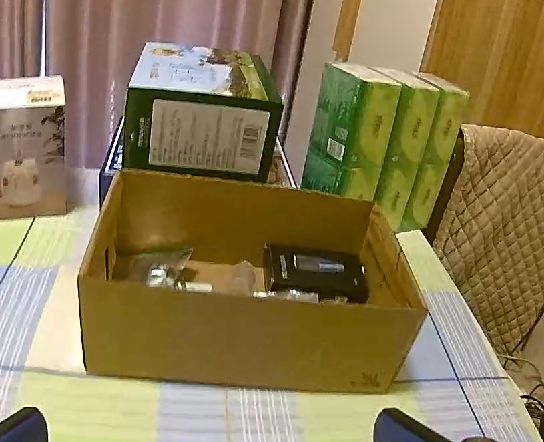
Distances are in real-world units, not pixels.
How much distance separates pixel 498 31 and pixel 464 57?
0.092 meters

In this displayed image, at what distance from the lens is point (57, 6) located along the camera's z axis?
1375mm

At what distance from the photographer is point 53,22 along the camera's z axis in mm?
1394

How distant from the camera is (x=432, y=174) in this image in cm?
82.9

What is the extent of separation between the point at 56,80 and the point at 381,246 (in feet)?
1.684

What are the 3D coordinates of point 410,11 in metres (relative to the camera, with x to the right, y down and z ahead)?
(0.273, -0.410, 0.886)

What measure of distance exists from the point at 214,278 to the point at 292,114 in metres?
1.091

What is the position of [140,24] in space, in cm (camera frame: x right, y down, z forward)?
(-40.9, -65.7, 151.1)

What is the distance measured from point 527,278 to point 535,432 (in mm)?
603

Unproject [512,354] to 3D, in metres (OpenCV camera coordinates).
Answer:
(0.613, 0.310, 1.118)

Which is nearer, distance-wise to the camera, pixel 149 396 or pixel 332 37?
pixel 149 396

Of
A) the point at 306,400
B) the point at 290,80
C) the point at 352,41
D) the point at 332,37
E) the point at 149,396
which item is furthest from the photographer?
the point at 290,80

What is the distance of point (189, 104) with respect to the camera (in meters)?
0.627

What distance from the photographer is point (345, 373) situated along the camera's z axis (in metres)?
0.508

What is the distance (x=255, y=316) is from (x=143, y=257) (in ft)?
0.827

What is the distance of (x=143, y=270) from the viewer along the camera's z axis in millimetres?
616

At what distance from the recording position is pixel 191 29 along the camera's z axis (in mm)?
1540

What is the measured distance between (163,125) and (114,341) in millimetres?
302

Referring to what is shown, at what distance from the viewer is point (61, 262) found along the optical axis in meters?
0.617

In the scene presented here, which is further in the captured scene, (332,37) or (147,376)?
(332,37)

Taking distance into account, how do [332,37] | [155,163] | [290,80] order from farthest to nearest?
[290,80], [332,37], [155,163]

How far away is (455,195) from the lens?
91.4cm

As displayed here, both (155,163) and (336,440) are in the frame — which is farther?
(155,163)
